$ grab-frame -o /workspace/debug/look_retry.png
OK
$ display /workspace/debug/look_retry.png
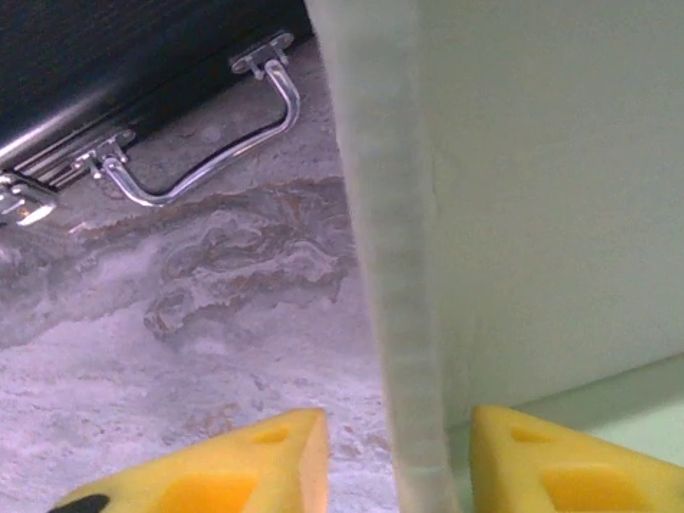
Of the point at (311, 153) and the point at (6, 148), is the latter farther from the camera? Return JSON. {"value": false}
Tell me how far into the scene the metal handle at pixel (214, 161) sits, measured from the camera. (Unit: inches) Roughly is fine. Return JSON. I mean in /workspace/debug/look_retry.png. {"value_in": 12}
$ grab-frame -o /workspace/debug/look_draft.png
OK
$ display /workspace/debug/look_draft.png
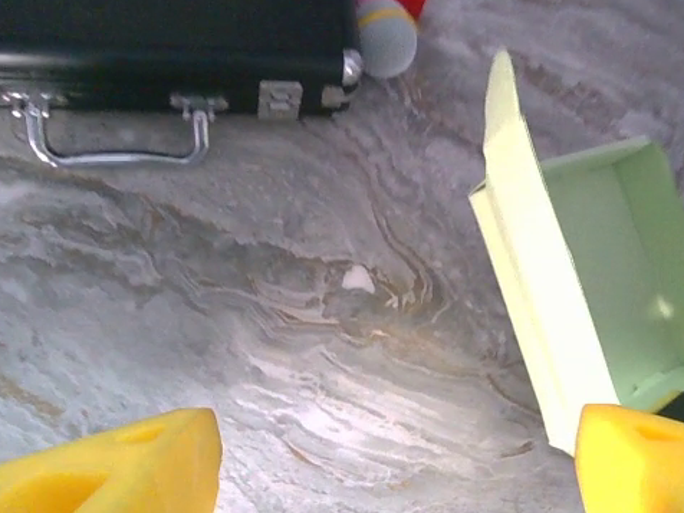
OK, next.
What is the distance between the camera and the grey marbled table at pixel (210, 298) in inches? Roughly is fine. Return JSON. {"value_in": 14}
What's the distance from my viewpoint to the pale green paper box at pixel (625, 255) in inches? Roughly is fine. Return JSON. {"value_in": 13}
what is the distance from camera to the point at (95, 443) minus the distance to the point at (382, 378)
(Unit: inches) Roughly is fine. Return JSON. {"value_in": -11}
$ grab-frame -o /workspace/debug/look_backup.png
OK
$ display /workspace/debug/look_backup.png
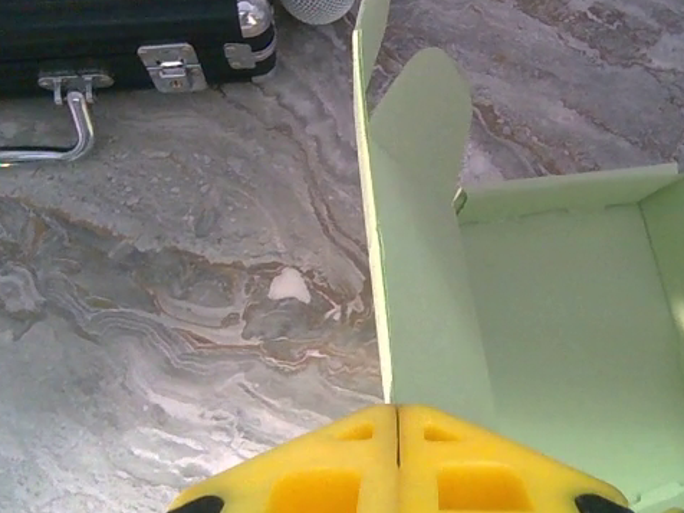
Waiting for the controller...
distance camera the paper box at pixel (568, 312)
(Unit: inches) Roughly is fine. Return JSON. {"value_in": 11}
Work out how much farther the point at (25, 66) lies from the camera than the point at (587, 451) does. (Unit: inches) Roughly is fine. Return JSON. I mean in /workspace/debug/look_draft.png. {"value_in": 9}
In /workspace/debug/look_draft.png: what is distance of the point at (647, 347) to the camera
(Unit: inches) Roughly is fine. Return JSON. {"value_in": 13}
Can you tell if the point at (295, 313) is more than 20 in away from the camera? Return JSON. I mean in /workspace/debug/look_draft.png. {"value": false}
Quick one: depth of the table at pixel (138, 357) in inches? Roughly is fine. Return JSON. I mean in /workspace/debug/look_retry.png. {"value_in": 12}
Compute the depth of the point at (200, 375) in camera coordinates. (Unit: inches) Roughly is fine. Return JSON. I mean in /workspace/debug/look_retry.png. {"value_in": 12}
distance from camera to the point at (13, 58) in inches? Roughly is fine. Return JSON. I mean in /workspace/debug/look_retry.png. {"value_in": 10}
